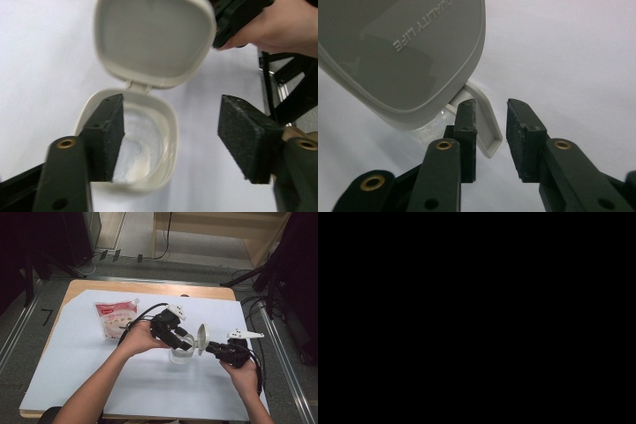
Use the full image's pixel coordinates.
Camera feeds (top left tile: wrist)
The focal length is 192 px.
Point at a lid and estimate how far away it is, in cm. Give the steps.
Position in the image: (155, 40)
Edge pixels: (95, 44), (211, 44)
Span in the image = 211 - 95 = 116 px
Physical span: about 7.8 cm
Depth = focal length * physical span / span in the image = 192 * 7.8 / 116 = 12.9 cm
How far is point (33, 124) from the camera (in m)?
0.22
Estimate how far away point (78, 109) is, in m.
0.24
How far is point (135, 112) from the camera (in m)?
0.17
